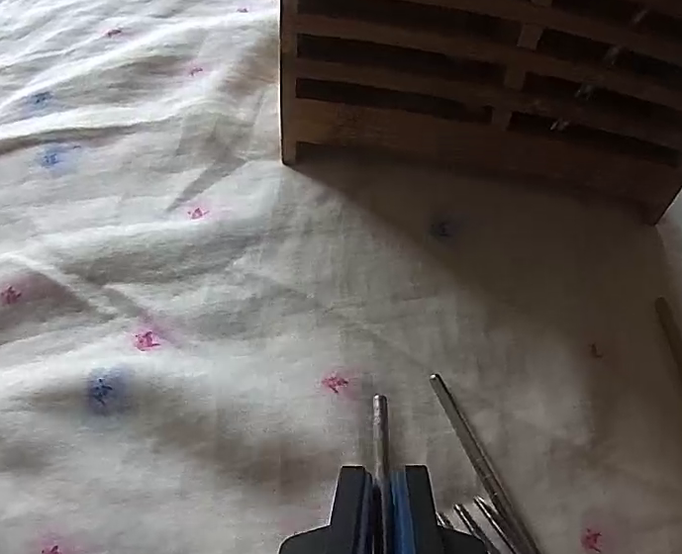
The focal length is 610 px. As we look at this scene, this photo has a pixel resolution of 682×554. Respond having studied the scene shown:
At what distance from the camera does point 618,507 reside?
0.457ft

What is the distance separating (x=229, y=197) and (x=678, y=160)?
0.151 m

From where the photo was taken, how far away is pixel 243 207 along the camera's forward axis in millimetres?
189

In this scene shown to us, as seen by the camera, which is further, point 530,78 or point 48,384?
point 530,78

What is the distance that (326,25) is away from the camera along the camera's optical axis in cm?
16.3

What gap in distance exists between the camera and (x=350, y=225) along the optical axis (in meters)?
0.188

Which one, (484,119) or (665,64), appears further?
(484,119)

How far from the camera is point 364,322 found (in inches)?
6.57

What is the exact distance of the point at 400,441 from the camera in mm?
147

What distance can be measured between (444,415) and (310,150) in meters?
0.102

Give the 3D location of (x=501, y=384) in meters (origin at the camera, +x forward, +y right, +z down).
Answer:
(0.159, 0.043, 0.029)

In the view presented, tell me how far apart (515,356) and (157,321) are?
0.099m

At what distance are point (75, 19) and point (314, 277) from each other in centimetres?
19.1

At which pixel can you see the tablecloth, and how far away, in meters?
[60, 125], 0.207 meters

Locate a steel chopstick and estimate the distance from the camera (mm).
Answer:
[382, 433], 147 mm

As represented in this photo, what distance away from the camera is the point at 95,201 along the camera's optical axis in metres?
0.186

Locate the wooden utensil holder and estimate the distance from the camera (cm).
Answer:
[506,6], 15.1 cm

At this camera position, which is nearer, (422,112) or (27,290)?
(27,290)

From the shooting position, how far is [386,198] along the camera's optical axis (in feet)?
0.644

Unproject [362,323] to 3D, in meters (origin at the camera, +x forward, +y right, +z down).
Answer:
(0.167, 0.006, 0.013)
